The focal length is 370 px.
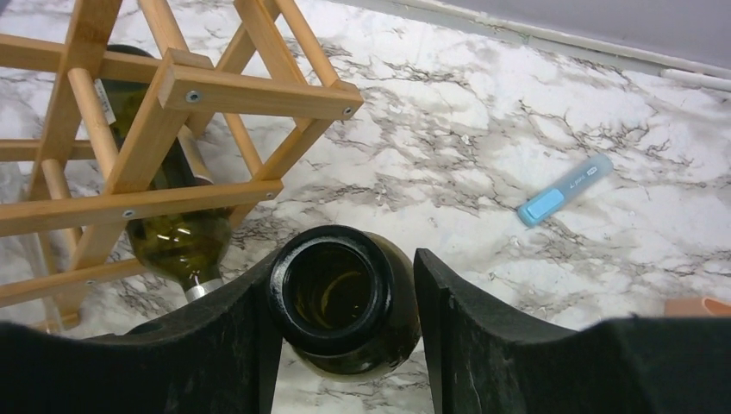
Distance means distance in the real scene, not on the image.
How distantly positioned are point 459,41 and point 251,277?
43.5 centimetres

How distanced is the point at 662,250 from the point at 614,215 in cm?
5.8

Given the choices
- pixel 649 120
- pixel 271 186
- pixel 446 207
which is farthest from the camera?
pixel 649 120

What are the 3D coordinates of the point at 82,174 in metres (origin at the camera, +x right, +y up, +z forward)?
(-0.310, 0.038, 0.402)

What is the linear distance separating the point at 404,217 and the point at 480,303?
0.986 ft

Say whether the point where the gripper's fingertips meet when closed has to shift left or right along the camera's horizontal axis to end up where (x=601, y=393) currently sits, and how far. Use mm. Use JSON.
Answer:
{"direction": "right", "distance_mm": 29}

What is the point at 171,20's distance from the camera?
0.177m

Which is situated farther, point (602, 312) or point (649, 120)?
point (649, 120)

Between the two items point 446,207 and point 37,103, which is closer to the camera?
point 446,207

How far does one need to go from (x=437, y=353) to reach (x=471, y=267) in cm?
28.4

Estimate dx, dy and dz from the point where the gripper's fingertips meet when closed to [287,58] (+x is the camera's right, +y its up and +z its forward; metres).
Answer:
(-0.048, 0.119, 0.099)

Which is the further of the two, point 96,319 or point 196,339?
point 96,319

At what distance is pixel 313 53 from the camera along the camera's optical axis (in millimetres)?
254

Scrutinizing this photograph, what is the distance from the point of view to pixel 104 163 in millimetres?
232

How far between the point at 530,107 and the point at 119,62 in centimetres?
40.1

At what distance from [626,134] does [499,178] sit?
16.1cm

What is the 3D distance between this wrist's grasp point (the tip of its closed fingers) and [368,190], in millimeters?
252

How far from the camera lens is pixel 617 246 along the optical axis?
0.383m

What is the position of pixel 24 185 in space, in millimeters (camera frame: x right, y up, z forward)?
(-317, 22, 342)

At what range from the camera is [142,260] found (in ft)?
0.949

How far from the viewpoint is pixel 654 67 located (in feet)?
1.460

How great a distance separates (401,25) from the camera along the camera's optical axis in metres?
0.460

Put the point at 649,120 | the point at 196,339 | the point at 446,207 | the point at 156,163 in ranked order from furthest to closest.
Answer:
the point at 649,120 → the point at 446,207 → the point at 156,163 → the point at 196,339

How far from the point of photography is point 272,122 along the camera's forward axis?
1.385 feet

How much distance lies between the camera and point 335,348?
96 millimetres

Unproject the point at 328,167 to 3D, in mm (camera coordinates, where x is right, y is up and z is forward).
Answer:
(-43, 45, 405)

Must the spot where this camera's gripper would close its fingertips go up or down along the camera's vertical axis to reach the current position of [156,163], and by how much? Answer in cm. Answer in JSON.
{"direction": "up", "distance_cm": 4.5}
